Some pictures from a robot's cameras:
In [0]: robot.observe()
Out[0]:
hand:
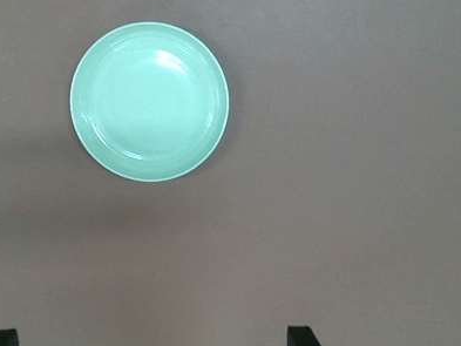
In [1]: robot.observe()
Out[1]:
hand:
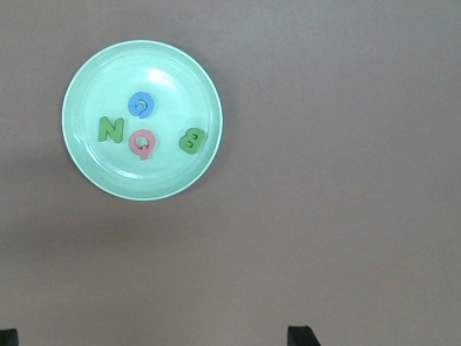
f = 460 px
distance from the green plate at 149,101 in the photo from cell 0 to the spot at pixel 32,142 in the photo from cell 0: 6.6 in
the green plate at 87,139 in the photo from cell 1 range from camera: 22.2 in
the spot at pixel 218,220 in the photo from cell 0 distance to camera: 24.7 in
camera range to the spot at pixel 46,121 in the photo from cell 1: 22.2 in
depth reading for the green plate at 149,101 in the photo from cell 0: 22.8 in
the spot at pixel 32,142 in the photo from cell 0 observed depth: 22.8 in
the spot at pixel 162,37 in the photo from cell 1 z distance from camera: 22.0 in
